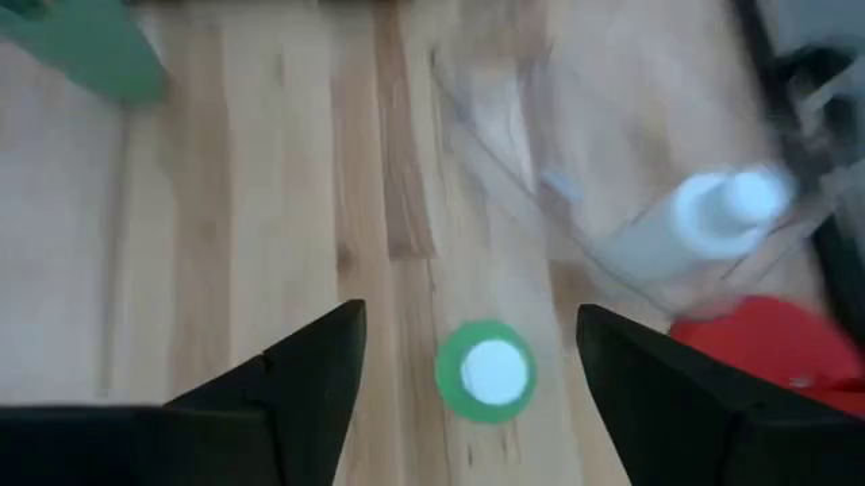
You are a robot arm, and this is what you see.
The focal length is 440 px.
**If the white cap at column 493, row 370 were spun around to face directly away from the bottle at column 707, row 224, which side of the picture would it be facing, left or right?**
left

**Along the camera's left-right direction, which way would the bottle at column 707, row 224 have to move to get farther from the white cap at column 493, row 370: right or left?**
right

